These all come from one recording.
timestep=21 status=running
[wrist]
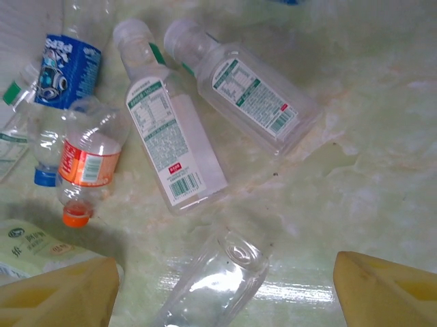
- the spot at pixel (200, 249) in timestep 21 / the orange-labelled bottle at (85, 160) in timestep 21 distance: 15.4 centimetres
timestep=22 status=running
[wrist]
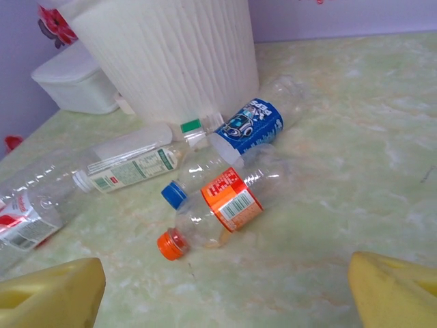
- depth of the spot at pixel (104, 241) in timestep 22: 33.6 centimetres
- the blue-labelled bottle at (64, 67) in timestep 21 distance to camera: 28.6 centimetres
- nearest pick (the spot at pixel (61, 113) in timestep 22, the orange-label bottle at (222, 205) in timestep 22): the orange-label bottle at (222, 205) in timestep 22
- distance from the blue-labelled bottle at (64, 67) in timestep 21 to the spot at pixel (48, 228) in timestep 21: 22.3 centimetres
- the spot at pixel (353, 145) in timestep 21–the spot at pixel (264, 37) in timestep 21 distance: 13.8 centimetres
